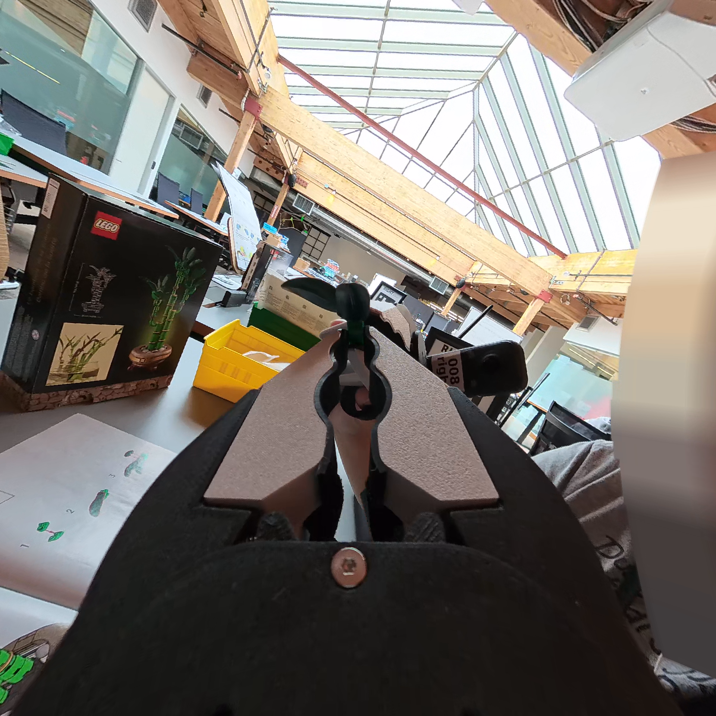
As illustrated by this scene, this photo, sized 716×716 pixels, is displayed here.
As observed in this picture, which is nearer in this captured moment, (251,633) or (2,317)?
(251,633)

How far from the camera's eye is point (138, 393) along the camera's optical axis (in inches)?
18.76

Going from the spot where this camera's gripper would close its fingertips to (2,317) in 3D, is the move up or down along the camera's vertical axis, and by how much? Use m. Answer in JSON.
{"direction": "up", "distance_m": 0.049}

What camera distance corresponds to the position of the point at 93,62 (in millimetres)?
3987

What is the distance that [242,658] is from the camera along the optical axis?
0.135ft

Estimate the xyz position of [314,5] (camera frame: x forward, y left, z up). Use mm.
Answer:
(4541, 651, 5336)

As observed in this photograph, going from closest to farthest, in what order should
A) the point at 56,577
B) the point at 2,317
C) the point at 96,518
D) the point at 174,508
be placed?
the point at 174,508
the point at 56,577
the point at 96,518
the point at 2,317

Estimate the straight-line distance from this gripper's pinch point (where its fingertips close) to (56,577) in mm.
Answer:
313

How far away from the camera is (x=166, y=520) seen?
6.1 centimetres

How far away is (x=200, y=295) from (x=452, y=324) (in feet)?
13.004

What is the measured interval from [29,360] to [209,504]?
0.439 m

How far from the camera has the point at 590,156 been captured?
15.253 ft

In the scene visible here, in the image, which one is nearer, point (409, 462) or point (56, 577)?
point (409, 462)

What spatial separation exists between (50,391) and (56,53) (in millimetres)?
5817

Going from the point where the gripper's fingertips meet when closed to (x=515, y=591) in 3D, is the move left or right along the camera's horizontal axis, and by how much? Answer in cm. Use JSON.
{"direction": "right", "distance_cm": 2.5}

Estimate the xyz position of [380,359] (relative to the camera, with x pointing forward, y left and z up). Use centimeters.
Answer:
(10.9, -0.8, -0.1)

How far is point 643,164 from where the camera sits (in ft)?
13.438

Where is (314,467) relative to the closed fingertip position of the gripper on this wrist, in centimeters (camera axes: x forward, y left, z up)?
(-8.2, 1.0, -4.0)

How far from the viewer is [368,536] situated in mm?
426

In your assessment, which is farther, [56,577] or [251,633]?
[56,577]

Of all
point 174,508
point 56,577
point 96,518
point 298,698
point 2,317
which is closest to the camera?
point 298,698

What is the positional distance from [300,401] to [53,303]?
39.4cm

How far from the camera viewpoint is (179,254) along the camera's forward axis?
0.417m

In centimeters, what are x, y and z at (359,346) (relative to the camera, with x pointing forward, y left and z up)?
(14.1, -0.1, 0.5)

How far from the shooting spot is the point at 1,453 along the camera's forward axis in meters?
0.299

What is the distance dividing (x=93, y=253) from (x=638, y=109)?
2605 millimetres
